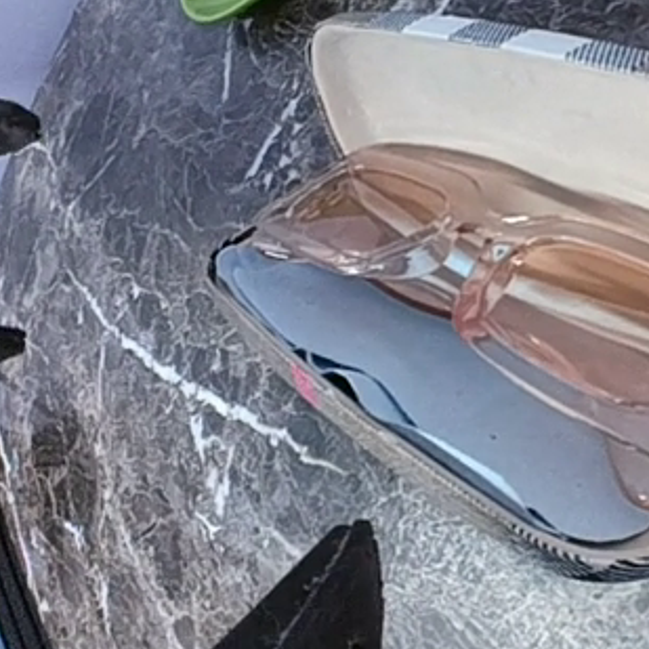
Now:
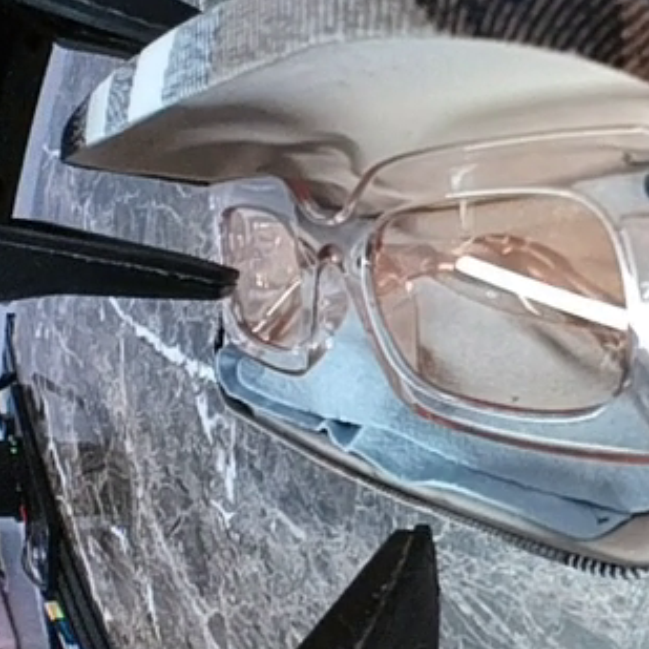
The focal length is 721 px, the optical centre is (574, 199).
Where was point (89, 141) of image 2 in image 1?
moved
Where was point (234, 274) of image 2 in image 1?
moved
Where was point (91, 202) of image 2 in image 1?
[77, 205]
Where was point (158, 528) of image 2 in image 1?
[125, 531]
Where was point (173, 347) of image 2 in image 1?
[167, 366]
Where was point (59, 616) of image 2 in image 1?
out of view
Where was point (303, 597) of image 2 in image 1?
hidden
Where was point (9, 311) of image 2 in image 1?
out of view
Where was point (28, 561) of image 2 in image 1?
out of view
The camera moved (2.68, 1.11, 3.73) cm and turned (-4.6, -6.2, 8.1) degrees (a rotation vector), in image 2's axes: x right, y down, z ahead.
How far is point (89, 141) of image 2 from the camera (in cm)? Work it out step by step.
Match in image 1: it moved, so can't triangulate
Estimated depth: about 10.2 cm
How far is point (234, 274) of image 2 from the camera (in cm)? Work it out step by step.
Match in image 1: it moved, so can't triangulate
Estimated depth: about 13.0 cm
